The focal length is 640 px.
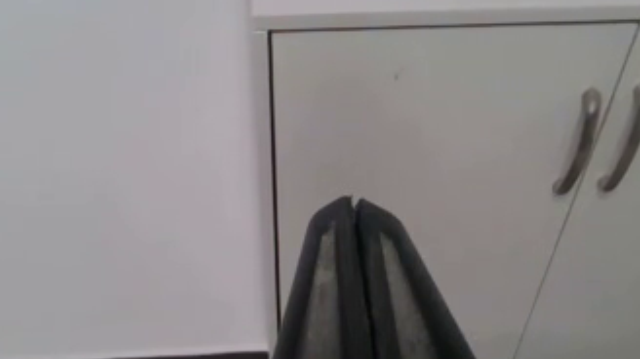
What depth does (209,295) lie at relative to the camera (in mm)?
1031

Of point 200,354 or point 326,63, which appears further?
point 200,354

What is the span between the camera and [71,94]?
782 mm

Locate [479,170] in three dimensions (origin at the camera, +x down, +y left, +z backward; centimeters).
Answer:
(-0.6, -12.8, -52.7)

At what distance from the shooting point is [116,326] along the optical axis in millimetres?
1052

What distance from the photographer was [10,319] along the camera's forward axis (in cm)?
101.1

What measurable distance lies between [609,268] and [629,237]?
4.2 cm

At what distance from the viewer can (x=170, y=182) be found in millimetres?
879

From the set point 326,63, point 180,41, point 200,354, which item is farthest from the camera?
point 200,354

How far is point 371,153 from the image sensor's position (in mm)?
494

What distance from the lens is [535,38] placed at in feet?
1.51

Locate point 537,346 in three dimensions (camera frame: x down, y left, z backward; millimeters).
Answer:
(186, -241, -703)

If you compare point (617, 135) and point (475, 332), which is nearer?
point (617, 135)

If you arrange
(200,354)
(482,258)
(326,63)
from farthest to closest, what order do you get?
(200,354) → (482,258) → (326,63)

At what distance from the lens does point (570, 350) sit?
0.71m

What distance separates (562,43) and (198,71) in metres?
0.45

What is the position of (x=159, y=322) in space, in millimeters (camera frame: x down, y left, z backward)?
(243, 273, -1057)

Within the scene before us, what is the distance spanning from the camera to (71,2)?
28.24 inches

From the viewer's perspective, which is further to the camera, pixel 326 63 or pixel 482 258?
pixel 482 258

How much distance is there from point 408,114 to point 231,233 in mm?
526

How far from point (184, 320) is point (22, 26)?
1.771 ft

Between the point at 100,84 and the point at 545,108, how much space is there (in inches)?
20.52

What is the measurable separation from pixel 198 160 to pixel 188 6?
211 millimetres
